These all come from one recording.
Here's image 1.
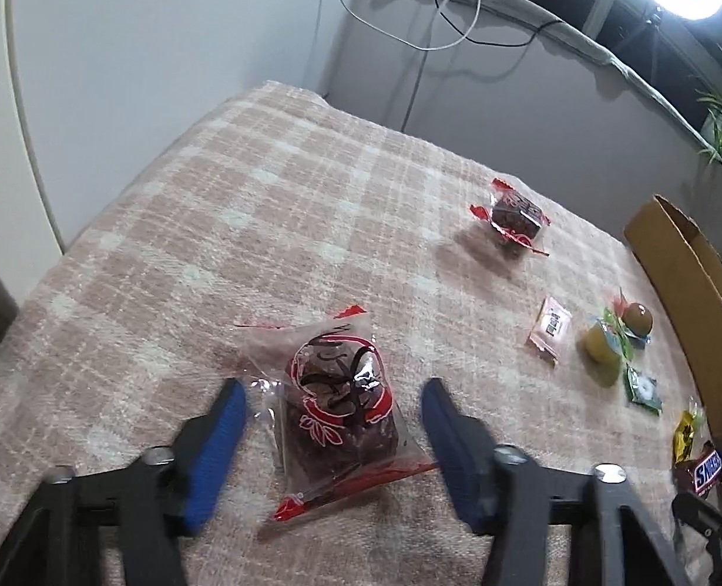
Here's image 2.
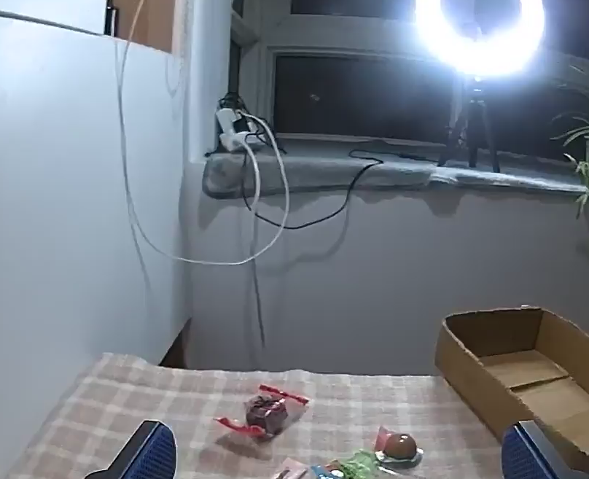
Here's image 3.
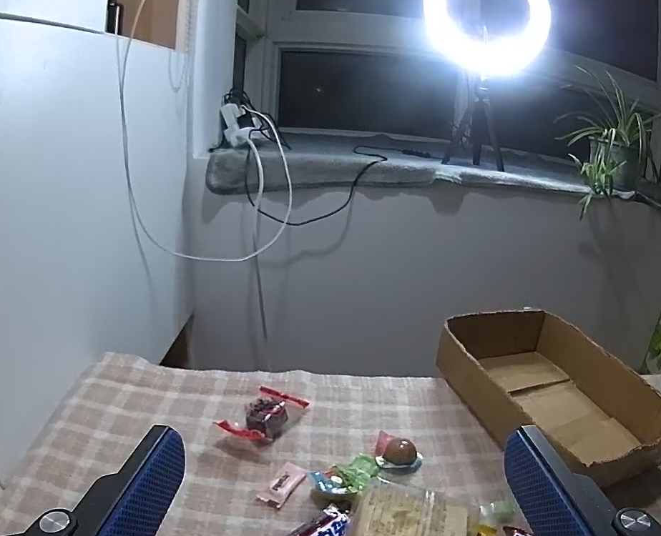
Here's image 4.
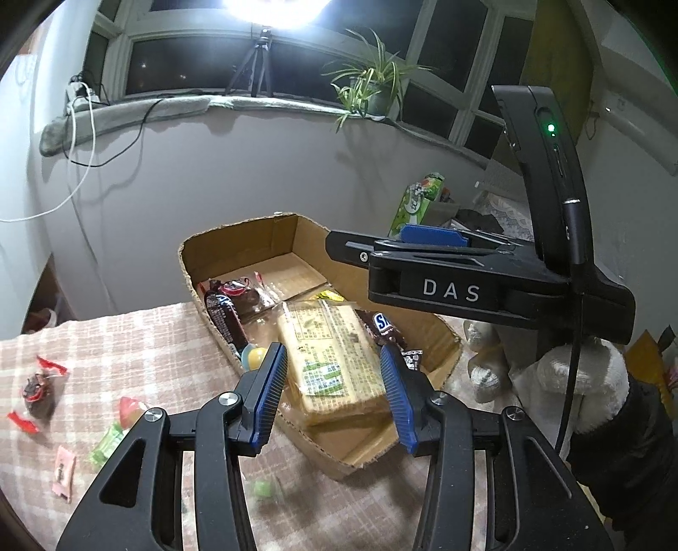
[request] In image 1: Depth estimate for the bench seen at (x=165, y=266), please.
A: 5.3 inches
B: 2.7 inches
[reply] A
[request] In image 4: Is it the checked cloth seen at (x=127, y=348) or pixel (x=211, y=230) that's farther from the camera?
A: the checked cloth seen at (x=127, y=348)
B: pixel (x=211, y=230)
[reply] B
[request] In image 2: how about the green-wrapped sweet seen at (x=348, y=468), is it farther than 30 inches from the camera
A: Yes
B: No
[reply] B
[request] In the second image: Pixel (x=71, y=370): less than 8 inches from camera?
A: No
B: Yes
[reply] A
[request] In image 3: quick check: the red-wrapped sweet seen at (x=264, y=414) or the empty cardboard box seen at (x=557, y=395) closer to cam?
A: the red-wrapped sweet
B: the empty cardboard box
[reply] A
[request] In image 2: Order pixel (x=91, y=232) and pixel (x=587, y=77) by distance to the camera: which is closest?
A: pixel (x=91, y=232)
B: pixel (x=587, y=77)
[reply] A
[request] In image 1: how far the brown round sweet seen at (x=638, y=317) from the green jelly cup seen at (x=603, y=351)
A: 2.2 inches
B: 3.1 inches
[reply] B
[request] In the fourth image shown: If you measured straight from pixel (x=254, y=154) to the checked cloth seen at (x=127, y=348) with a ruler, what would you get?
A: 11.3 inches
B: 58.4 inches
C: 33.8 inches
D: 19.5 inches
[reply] D
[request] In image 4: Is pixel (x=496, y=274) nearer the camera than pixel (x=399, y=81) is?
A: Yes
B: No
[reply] A
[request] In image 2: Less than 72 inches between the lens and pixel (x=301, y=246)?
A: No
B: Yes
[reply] B
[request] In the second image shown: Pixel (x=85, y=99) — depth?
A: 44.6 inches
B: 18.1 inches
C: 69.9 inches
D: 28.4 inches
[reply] B
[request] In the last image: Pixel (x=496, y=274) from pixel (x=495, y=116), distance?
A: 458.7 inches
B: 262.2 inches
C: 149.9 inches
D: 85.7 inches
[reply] D
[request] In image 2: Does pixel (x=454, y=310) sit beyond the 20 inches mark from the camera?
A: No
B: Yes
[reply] B
